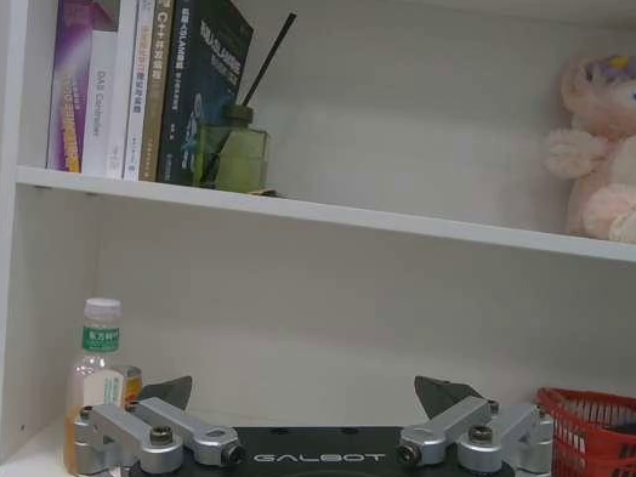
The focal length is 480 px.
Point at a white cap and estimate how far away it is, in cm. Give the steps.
Position in the image: (101, 308)
Edges: (85, 310), (120, 310)
Size in pixels = 120 - 85 = 35 px
Actual size ≈ 3.9 cm
Depth = focal length · actual size / size in pixels = 480 · 3.9 / 35 = 53.5 cm
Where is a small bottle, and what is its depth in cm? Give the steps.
Position in the image: (96, 384)
Edges: (68, 384), (122, 388)
Size in pixels = √((122 - 68)² + (388 - 384)²) = 54 px
Actual size ≈ 6.2 cm
Depth = focal length · actual size / size in pixels = 480 · 6.2 / 54 = 55.1 cm
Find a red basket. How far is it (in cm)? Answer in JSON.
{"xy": [613, 470], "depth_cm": 60.2}
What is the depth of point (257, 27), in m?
0.72
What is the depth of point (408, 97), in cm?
72.7
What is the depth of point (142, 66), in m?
0.55
